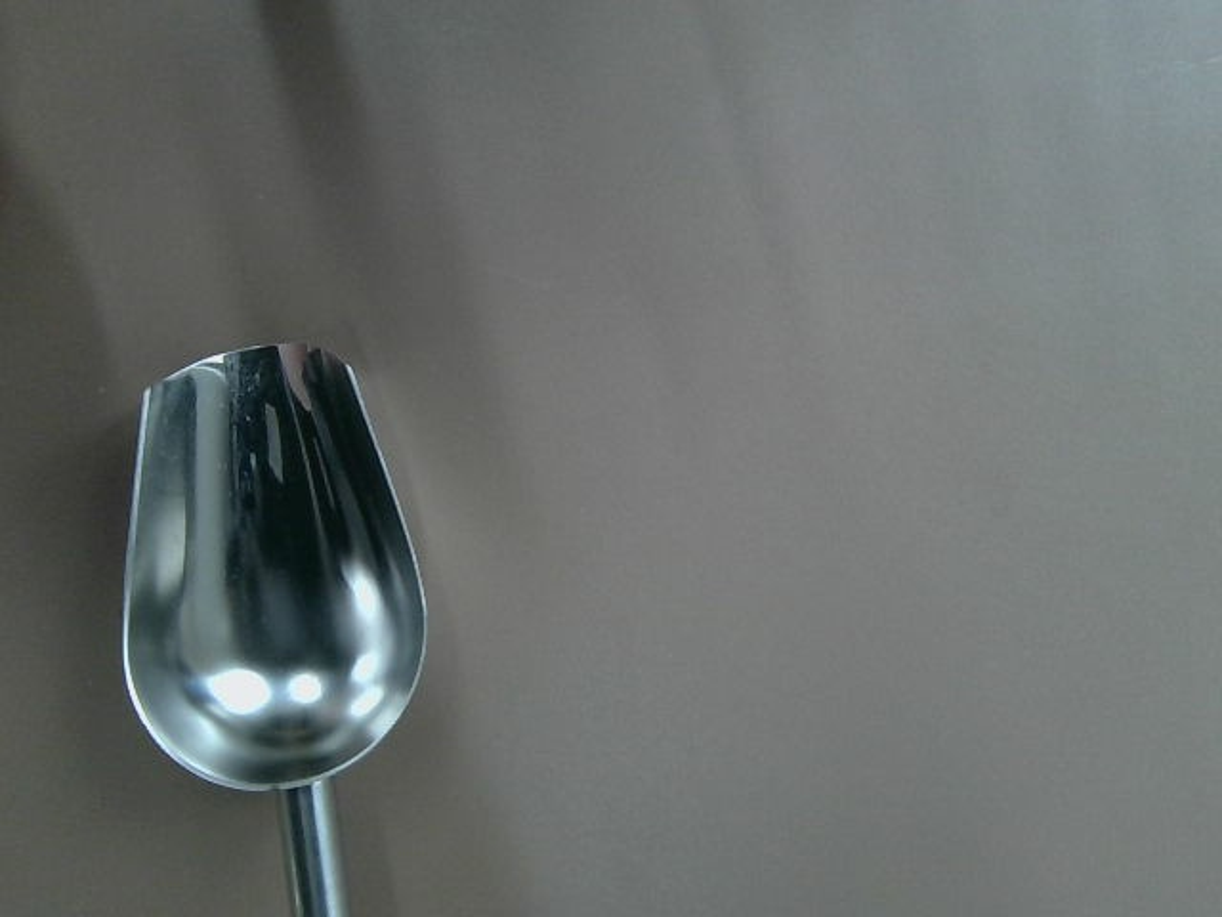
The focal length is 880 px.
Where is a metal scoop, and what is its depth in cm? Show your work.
Position in the image: (273, 600)
Edge pixels: (125, 630), (424, 630)
Span in the image = 424 − 125 = 299 px
Real span ≈ 9.7 cm
Depth = focal length × real span ÷ span in the image = 880 × 9.7 ÷ 299 = 28.5 cm
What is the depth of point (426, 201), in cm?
32.4
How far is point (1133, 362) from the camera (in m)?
0.347
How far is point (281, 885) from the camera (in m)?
0.336
